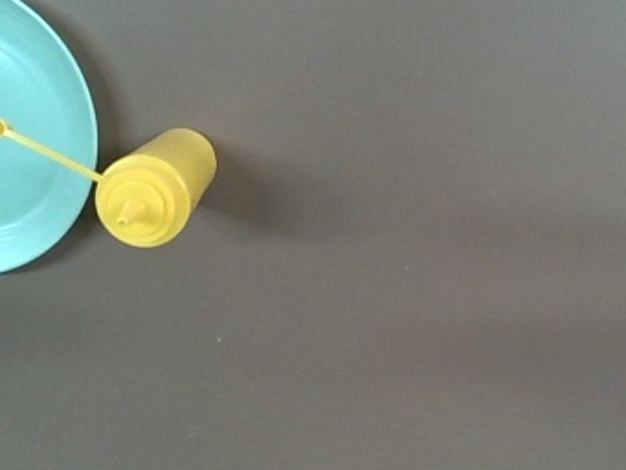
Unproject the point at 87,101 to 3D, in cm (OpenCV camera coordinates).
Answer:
(-14.5, -8.6, 46.3)

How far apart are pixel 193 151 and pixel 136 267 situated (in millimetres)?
119

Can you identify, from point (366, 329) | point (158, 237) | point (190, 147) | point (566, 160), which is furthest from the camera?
point (366, 329)

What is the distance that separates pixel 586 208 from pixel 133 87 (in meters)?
0.33

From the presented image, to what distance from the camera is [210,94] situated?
48.5 centimetres

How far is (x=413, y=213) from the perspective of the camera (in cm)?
50.1

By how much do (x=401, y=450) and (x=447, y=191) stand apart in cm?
20.6

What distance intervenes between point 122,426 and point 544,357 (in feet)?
1.07

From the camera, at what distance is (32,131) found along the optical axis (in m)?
0.49

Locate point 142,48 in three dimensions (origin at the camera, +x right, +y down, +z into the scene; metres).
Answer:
(-0.114, -0.124, 0.479)

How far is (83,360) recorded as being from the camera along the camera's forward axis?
53.5 centimetres

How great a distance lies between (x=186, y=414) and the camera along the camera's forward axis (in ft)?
1.78

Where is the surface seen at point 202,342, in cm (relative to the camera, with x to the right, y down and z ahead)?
(-8.1, 8.0, 52.8)

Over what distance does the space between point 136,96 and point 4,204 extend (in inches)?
4.74

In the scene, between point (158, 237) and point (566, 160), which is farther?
point (566, 160)

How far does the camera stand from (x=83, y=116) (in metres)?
0.47

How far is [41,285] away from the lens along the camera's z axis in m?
0.52

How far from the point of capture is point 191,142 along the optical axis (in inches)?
18.09

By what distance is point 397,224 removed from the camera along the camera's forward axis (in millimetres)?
503

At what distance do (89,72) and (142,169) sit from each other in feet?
0.54

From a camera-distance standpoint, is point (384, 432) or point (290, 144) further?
point (384, 432)

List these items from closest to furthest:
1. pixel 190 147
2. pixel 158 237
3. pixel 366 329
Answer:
1. pixel 158 237
2. pixel 190 147
3. pixel 366 329

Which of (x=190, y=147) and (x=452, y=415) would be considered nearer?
(x=190, y=147)
